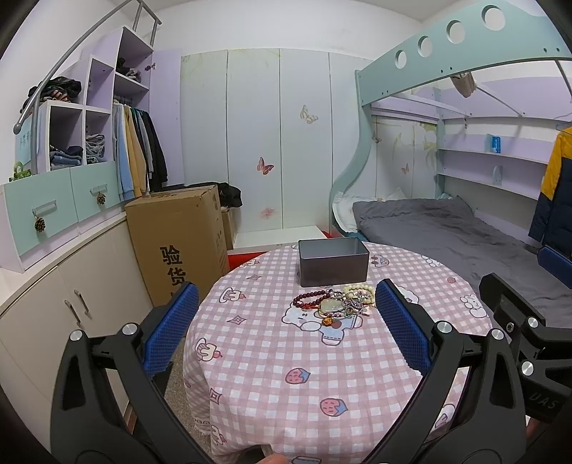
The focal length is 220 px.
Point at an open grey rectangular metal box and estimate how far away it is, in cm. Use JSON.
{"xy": [333, 263], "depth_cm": 42.1}
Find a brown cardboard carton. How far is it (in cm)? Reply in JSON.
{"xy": [178, 246], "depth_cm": 94.0}
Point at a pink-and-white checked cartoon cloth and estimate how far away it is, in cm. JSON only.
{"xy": [286, 361], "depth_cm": 25.8}
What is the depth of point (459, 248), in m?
0.882
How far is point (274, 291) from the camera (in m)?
0.427
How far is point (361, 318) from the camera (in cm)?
33.1
